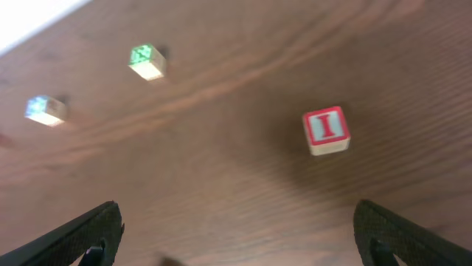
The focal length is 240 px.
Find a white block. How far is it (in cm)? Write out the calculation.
Pixel: (46, 111)
Edges: (42, 122), (50, 97)
Size in pixels = √((50 - 42)² + (122 - 97)²) = 26 px
Actual size ≈ 3.9 cm
Depth = focal length · actual size / size in pixels = 240 · 3.9 / 26 = 36.0 cm
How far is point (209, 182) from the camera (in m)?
0.242
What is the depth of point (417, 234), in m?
0.065
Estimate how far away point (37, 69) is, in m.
0.438
